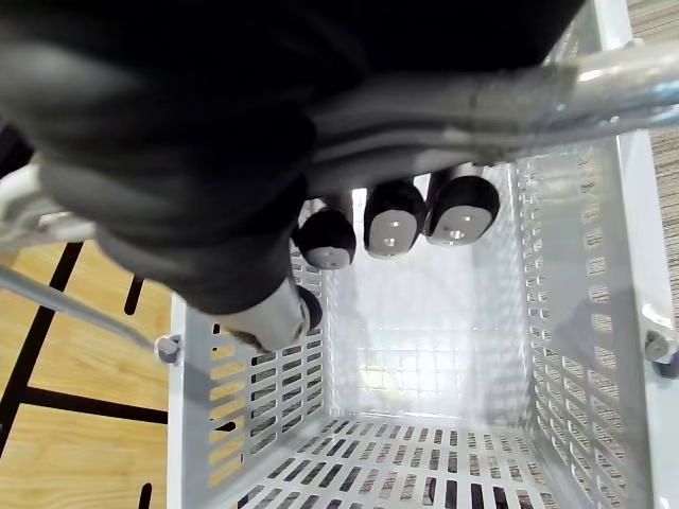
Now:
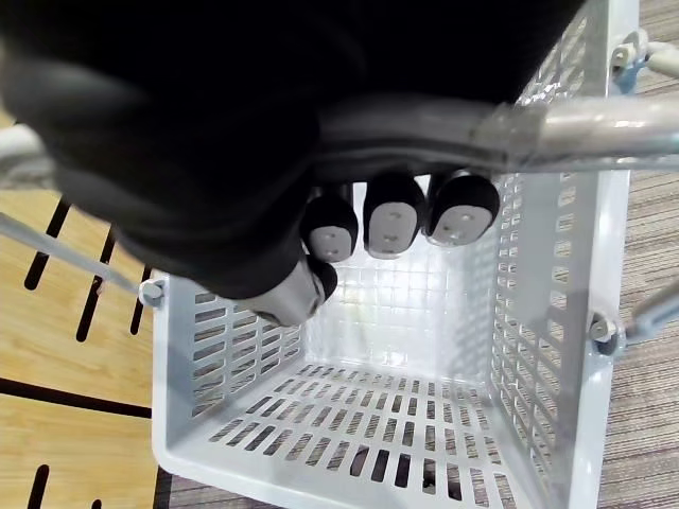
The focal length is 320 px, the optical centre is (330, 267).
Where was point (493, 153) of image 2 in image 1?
on the gripper
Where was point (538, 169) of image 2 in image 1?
on the gripper
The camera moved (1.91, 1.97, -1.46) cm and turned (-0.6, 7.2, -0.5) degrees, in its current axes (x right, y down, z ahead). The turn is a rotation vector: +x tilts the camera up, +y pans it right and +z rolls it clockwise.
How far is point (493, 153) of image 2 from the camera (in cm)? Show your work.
Match in image 1: it moves with the camera, so can't triangulate
Depth ≈ 6.3 cm
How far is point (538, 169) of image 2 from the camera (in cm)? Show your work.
Match in image 1: it moves with the camera, so can't triangulate
Depth ≈ 6.5 cm
